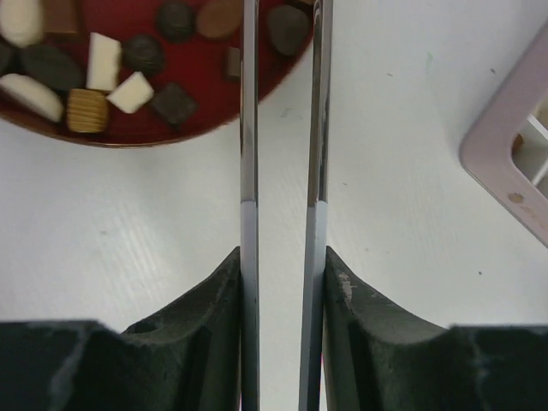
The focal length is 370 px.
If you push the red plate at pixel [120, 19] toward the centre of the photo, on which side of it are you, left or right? left
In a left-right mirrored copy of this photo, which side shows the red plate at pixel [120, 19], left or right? right
